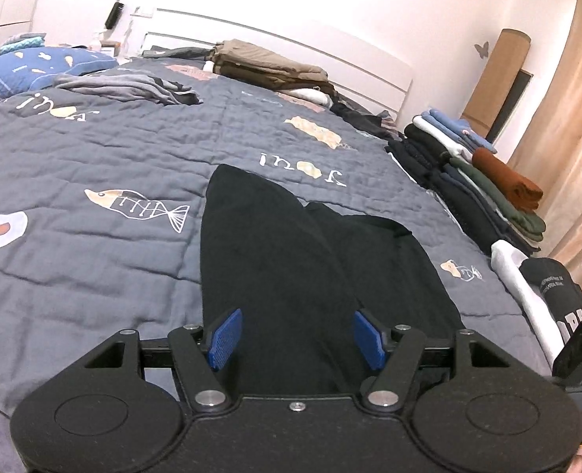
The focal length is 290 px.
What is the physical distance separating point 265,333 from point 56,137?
0.473 m

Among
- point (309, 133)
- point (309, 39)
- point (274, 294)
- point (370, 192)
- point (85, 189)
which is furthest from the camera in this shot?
point (309, 39)

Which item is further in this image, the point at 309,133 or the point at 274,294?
the point at 309,133

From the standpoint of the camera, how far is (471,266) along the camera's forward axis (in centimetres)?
54.4

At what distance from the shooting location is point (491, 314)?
0.413 meters

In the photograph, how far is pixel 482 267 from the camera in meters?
0.562

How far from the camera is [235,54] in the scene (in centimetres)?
122.5

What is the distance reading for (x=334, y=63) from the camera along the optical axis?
1.587 meters

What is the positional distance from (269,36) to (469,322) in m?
1.740

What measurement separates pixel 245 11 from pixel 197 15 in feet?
0.947

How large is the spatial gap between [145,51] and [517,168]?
7.581 ft

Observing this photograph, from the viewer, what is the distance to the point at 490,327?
381mm

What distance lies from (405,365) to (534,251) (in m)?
0.902

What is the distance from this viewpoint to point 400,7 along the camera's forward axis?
4.624 feet

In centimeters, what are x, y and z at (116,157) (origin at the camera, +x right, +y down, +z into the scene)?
(-26.3, -12.1, 38.0)

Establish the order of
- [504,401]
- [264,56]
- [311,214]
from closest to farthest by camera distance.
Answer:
[504,401], [311,214], [264,56]

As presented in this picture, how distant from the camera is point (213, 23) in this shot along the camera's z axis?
4.462 ft

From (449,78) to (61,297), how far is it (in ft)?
7.816

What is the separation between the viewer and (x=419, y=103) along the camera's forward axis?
1831mm

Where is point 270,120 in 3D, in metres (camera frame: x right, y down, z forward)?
(-0.065, -0.357, 0.859)

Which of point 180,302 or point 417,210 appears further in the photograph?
point 417,210

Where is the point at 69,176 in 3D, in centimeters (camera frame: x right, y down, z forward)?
(-29.4, -8.1, 30.6)

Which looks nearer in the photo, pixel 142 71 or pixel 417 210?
pixel 417 210
